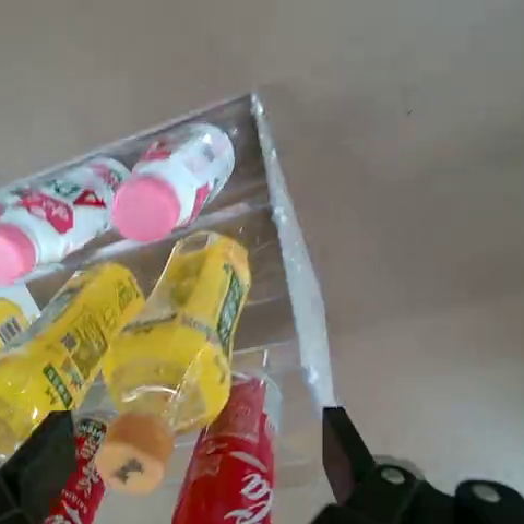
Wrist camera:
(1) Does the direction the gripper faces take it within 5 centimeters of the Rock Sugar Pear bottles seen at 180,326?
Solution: yes
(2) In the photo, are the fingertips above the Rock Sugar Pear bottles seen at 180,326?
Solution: no
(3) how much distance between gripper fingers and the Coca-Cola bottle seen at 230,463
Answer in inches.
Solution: 3.5 inches
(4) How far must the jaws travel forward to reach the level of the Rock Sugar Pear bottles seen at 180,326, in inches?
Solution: 2.4 inches
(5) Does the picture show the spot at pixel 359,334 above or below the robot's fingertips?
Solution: above
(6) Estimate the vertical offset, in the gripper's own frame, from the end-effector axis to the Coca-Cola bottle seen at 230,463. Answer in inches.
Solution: down by 2.4 inches
